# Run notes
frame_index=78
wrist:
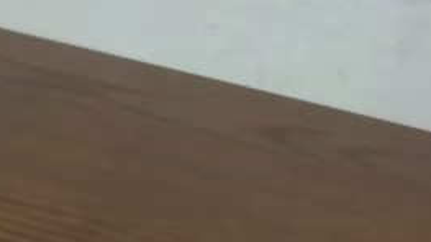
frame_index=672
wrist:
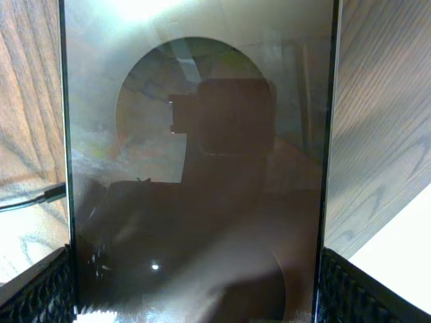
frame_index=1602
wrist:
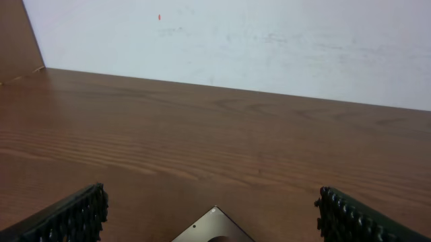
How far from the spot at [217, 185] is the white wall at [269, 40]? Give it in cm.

~39.5 centimetres.

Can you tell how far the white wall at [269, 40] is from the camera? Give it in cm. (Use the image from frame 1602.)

~54.5 centimetres.

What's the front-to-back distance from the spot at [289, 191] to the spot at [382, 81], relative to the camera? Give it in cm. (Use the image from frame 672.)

~18.1 centimetres.

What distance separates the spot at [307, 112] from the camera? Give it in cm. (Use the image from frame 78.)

~59.2 centimetres.

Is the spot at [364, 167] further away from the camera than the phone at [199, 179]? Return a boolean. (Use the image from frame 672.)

True

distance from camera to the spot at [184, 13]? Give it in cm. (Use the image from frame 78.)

~60.6 centimetres.

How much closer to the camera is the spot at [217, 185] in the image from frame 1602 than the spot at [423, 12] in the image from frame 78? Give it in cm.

23.9 centimetres.

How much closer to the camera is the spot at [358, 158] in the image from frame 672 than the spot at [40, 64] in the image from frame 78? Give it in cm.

22.1 centimetres.

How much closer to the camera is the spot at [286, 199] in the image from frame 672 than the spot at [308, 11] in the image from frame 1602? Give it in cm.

41.6 centimetres.

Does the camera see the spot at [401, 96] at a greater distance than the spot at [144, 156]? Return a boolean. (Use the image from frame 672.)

True

